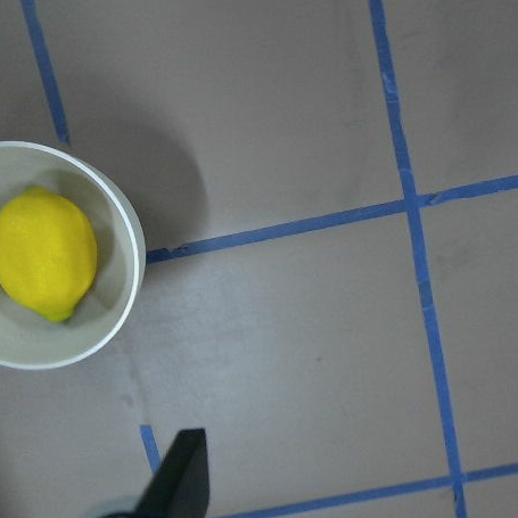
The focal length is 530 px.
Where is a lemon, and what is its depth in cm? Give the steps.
Pixel: (43, 252)
Edge pixels: (12, 298), (74, 203)
Apparent size = sqrt((74 - 12)**2 + (298 - 203)**2) = 113 px
Physical size ~ 7.7 cm
Depth = focal length * physical size / apparent size = 530 * 7.7 / 113 = 36.1 cm
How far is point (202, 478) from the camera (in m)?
0.139
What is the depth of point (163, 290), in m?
0.419
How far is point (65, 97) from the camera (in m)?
0.390
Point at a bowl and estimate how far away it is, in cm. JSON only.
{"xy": [0, 331], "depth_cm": 37.3}
